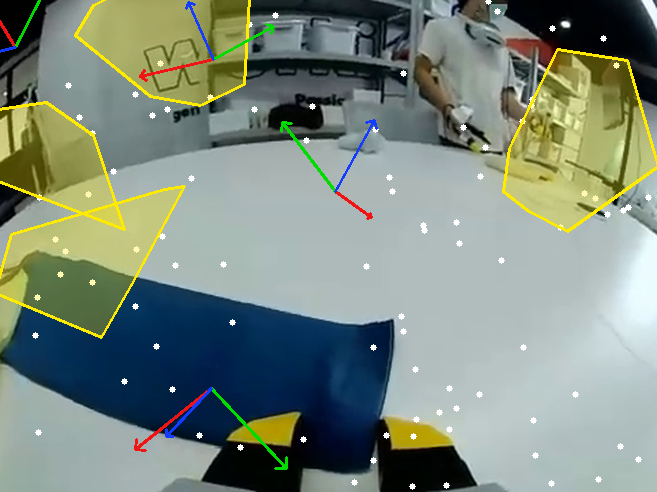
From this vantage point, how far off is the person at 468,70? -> around 92.2 cm
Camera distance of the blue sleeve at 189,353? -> around 14.7 cm
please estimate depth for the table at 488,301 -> around 20.1 cm
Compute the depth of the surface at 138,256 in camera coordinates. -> around 25.3 cm
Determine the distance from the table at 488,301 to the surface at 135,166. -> around 98.9 cm
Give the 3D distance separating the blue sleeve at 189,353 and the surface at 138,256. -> around 16.7 cm
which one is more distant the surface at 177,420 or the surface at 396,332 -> the surface at 396,332
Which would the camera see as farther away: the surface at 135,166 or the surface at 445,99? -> the surface at 445,99
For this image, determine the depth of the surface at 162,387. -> around 12.4 cm
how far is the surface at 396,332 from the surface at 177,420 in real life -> around 13.8 cm
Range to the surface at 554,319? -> around 17.9 cm
